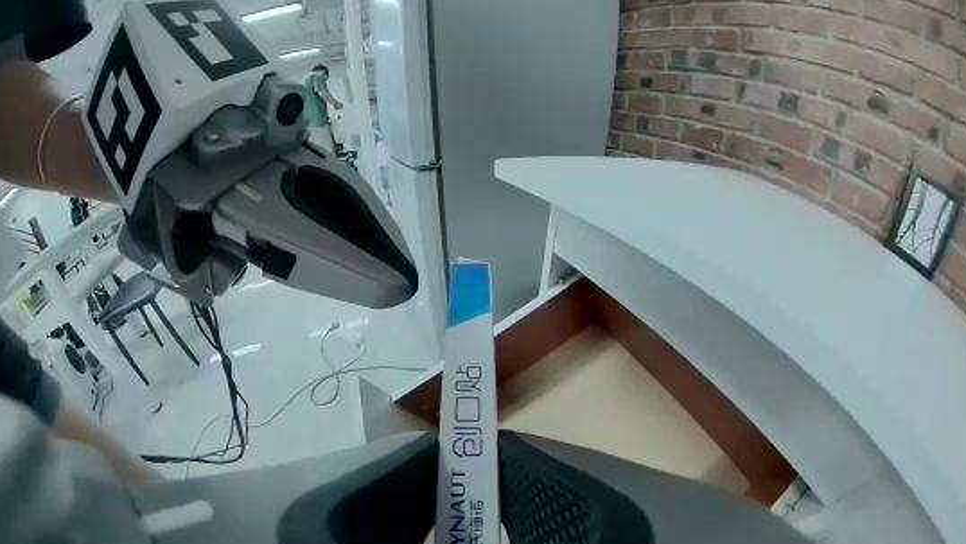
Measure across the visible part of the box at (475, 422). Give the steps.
Physical span ≈ 2.3 cm
Endpoints: (440, 421), (496, 423)
Apparent span = sqrt((496 - 440)^2 + (423 - 421)^2) = 56 px
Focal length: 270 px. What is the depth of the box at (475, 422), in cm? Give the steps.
Distance from the camera = focal length * physical span / apparent span = 270 * 2.3 / 56 = 11.1 cm
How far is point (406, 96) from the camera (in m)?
0.44
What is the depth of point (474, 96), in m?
0.47
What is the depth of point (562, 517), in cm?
6.3
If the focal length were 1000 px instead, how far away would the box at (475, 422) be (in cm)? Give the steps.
Distance from the camera = focal length * physical span / apparent span = 1000 * 2.3 / 56 = 41.1 cm
